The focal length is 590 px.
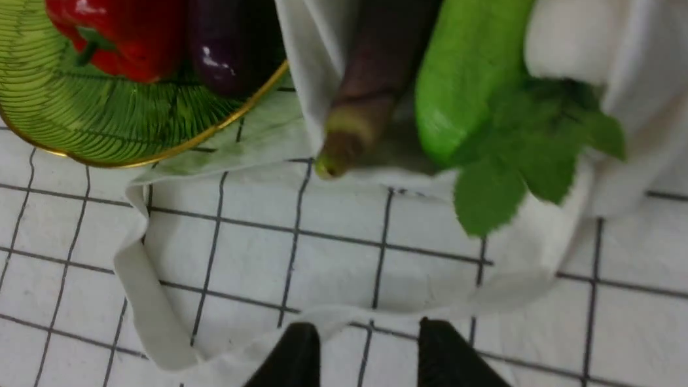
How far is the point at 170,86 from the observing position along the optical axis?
369mm

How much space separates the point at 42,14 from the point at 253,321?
262mm

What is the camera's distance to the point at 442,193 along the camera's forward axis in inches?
11.61

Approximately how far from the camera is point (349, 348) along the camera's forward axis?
302mm

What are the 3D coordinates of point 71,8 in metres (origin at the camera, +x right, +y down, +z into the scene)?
(-0.151, -0.103, 0.330)

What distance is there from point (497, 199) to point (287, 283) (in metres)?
0.135

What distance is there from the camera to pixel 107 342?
339 mm

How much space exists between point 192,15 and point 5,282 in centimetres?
20.4

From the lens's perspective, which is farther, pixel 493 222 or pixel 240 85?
pixel 240 85

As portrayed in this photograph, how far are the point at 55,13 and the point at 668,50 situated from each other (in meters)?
0.313

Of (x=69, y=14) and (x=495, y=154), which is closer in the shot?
(x=495, y=154)

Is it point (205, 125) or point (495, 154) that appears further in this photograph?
point (205, 125)

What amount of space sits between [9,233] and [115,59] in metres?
0.131

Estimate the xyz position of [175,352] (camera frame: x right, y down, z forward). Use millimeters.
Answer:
(-92, 87, 321)

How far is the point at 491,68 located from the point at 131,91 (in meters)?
0.234

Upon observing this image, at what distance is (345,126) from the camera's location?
10.83 inches

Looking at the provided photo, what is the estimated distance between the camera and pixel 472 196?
233 millimetres

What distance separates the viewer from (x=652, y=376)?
264mm

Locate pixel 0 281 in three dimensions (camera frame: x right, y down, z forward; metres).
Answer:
(-0.215, 0.055, 0.369)

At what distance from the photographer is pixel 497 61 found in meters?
0.247

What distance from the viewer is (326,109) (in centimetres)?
29.0
